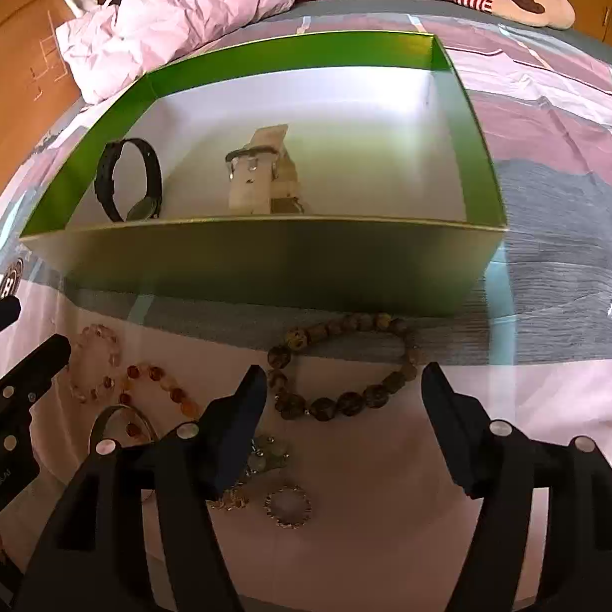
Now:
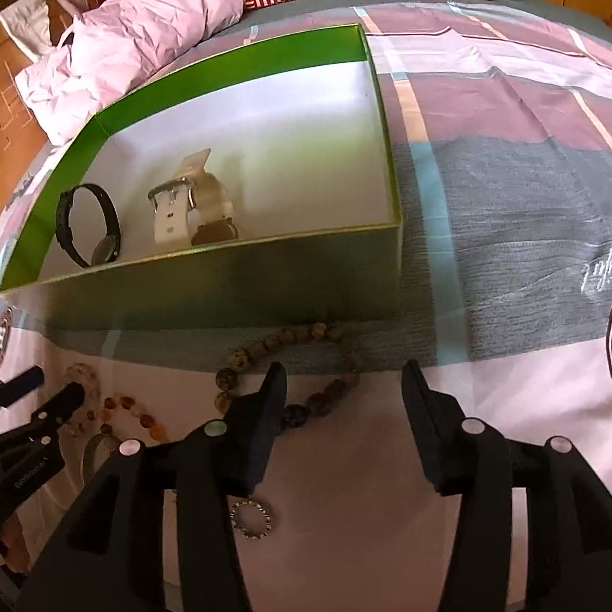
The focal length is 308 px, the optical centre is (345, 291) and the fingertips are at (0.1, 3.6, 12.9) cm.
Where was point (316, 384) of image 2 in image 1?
[376, 374]
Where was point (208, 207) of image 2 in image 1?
[280, 181]
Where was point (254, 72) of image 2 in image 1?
[314, 61]
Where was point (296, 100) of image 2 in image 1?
[356, 96]
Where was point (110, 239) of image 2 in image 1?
[150, 201]
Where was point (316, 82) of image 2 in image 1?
[380, 82]
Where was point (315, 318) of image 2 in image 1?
[379, 308]
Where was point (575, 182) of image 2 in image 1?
[609, 216]
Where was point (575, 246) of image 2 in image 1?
[607, 274]
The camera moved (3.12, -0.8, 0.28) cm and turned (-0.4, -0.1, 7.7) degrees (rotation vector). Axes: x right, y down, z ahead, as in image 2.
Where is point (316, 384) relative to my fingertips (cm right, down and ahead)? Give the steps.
Match in image 1: (376, 374)
Lens distortion: small
With the camera's turn undone = (376, 374) rotated by (0.4, 0.1, -7.7) degrees = (387, 367)
Parallax in x = 387 - 316 = 71 px
Pixels from centre = 387 - 345 = 42 px
Depth = (focal length × move right - pixels from centre × move ahead) / parallax = (308 × 3.12 - 42 × 0.28) / 71 = (960.96 - 11.76) / 71 = 949.2 / 71 = 13.4 cm
Right of the camera ≈ -1.3 cm
Down from the camera ≈ 4.2 cm
From the fingertips = (right, down, depth) - fingertips = (-1.3, 4.2, 13.4) - (0.1, 3.6, 12.9) = (-1.4, 0.6, 0.5) cm
Between the fingers? yes
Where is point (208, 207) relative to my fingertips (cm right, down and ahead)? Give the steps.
Match in image 1: (280, 181)
Lens distortion: too large to triangulate
Estimated depth ≈ 16.2 cm
Right of the camera ≈ -8.0 cm
Down from the camera ≈ -4.9 cm
From the fingertips = (right, down, depth) - fingertips = (-8.0, -4.9, 16.2) - (0.1, 3.6, 12.9) = (-8.1, -8.5, 3.3) cm
Between the fingers? no
